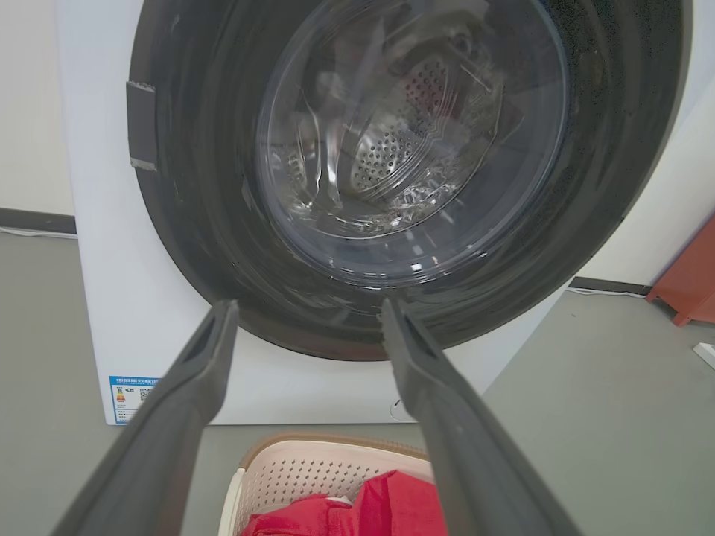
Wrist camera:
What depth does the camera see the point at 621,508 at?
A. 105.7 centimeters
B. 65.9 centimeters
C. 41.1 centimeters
B
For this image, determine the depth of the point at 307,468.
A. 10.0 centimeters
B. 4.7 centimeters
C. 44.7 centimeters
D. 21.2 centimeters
C
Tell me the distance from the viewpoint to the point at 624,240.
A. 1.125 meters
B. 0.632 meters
A
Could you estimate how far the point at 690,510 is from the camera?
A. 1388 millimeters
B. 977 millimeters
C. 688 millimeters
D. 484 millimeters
C
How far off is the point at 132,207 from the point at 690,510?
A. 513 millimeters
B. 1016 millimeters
B
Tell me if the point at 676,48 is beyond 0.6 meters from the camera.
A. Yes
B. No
B
